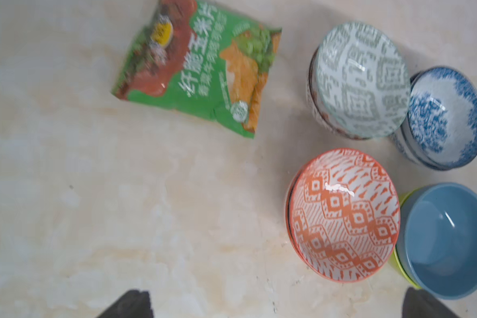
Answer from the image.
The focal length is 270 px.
[INFO] lateral move to align with the snack packet at pixel (201, 57): 6.3 centimeters to the left
[INFO] camera depth of the snack packet at pixel (201, 57): 26.1 centimeters
[INFO] the diamond-patterned orange bowl at pixel (345, 209) horizontal offset from tool tip: 8.3 centimeters to the right
[INFO] approach-axis distance from the fingertips to the diamond-patterned orange bowl at pixel (345, 209): 15.9 centimeters
